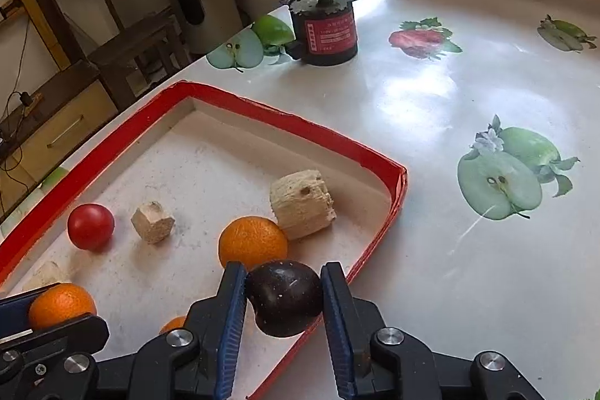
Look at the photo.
Identify whichever of the dark plum-like fruit at (x=285, y=293) and the orange at (x=250, y=241) lies farther from the camera.
orange

The dark plum-like fruit at (x=285, y=293) width? Give it in millimetres.
24

